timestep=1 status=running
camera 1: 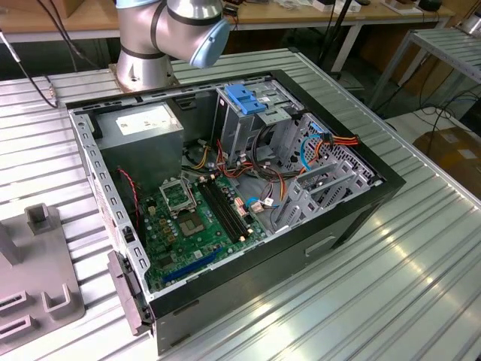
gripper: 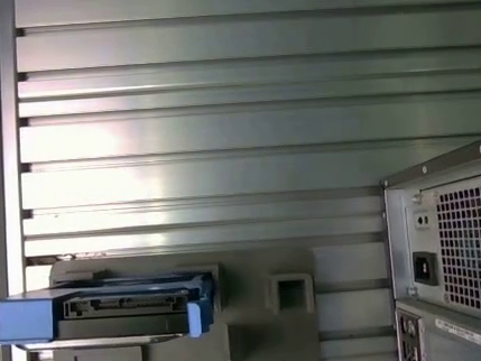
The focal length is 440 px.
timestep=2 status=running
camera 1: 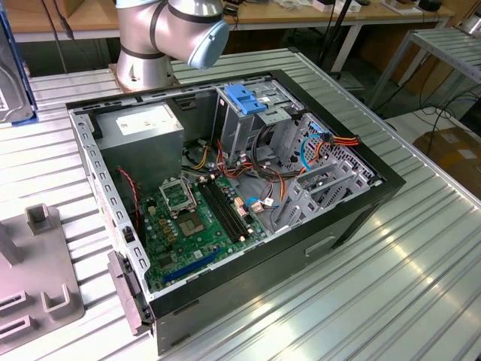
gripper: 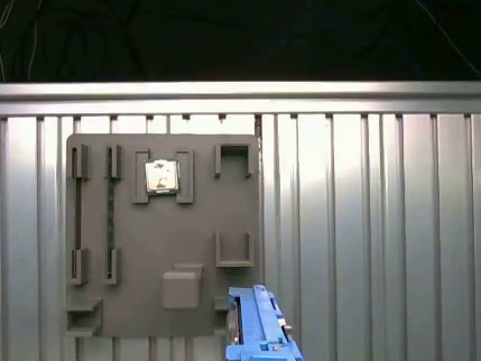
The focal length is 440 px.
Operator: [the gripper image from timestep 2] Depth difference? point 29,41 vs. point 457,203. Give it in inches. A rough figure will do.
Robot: 33 inches farther.
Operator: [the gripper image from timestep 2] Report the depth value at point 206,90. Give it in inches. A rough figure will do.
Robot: The depth is 20 inches.
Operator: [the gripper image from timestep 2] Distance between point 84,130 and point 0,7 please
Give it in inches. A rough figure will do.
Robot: Roughly 44 inches in a straight line.
